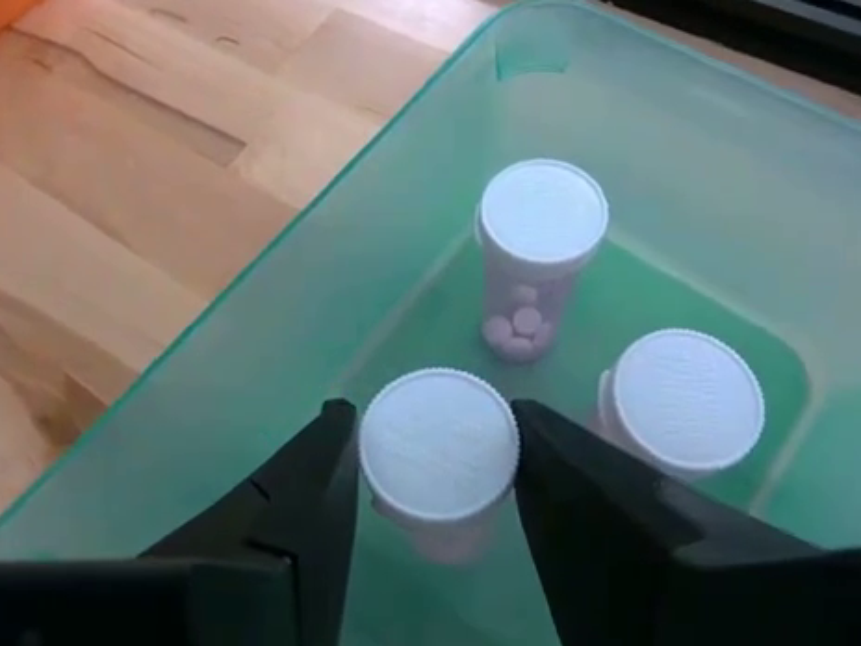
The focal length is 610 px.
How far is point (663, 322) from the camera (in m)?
0.18
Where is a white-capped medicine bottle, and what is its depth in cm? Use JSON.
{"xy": [438, 446], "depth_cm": 9.6}
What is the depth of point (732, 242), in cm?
16.7
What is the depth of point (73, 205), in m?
0.22
